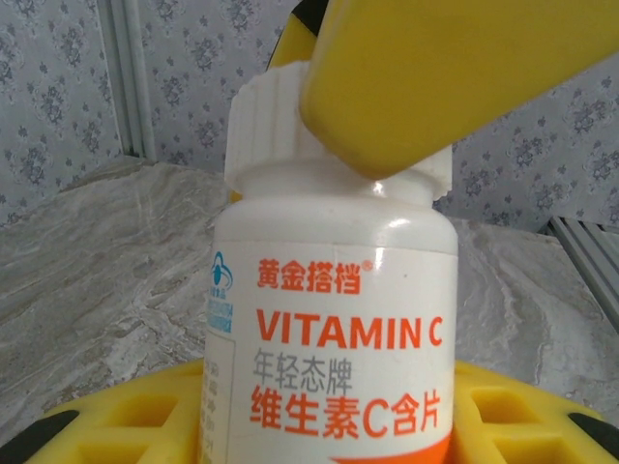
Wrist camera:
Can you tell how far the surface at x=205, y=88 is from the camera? Approx. 61.7 centimeters.
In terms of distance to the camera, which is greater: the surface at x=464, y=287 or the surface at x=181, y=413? The surface at x=464, y=287.
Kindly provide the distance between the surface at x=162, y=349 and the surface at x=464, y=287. Approx. 33.1 centimeters.
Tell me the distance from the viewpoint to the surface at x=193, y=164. Approx. 70.0 centimeters.
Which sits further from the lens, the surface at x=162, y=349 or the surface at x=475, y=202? The surface at x=475, y=202.
